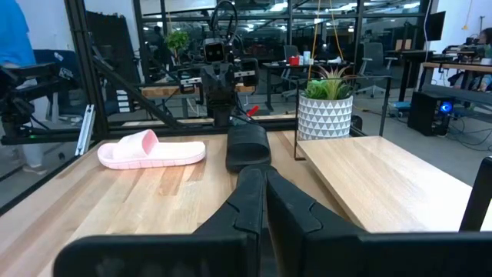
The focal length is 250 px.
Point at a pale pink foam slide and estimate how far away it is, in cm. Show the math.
Pixel: (139, 152)
Endpoints: (97, 152), (204, 144)
Span in pixels = √((204 − 97)² + (152 − 144)²) = 107 px
True span ≈ 24.0 cm
Depth = focal length × true span / span in pixels = 250 × 24.0 / 107 = 56.1 cm
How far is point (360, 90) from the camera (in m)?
5.537
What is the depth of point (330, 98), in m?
0.603
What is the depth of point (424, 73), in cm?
353.2
